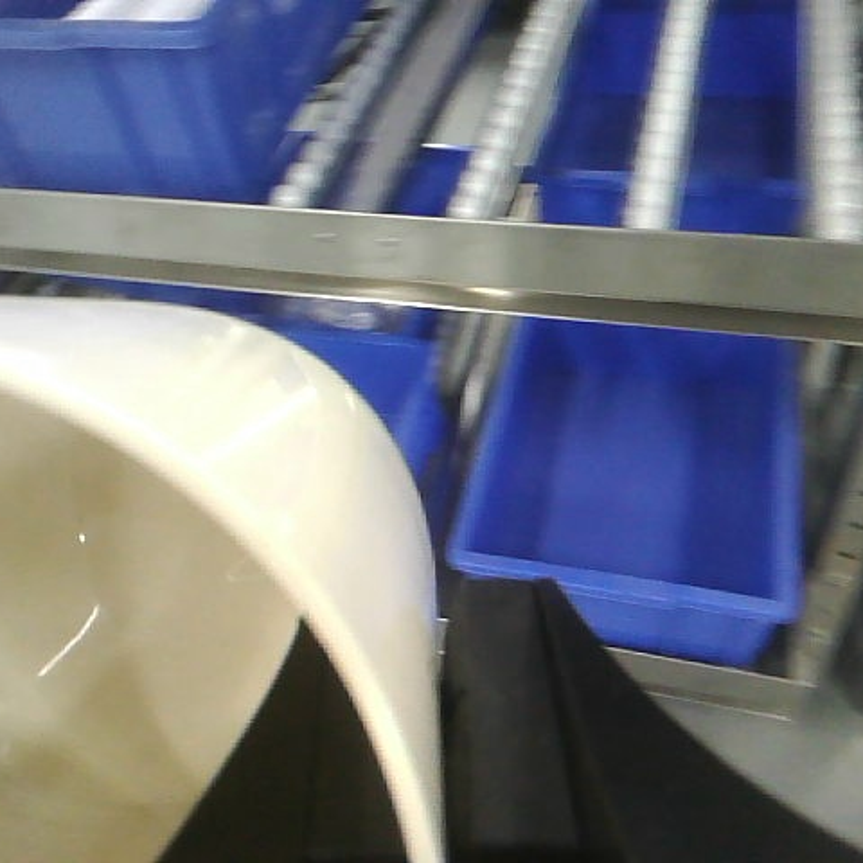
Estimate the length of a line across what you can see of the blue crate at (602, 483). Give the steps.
Actual span: about 36.1 cm
Edge pixels: (473, 467), (796, 508)
Span in the image = sqrt((796 - 473)^2 + (508 - 467)^2) = 326 px
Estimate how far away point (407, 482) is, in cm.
12.7
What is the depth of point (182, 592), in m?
0.161
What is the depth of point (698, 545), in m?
1.206
